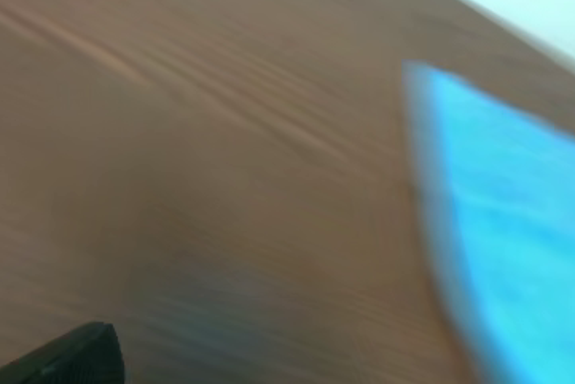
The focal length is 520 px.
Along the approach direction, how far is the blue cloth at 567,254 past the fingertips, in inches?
about 11.3in
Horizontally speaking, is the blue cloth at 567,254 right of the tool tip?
yes
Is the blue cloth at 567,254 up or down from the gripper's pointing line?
down
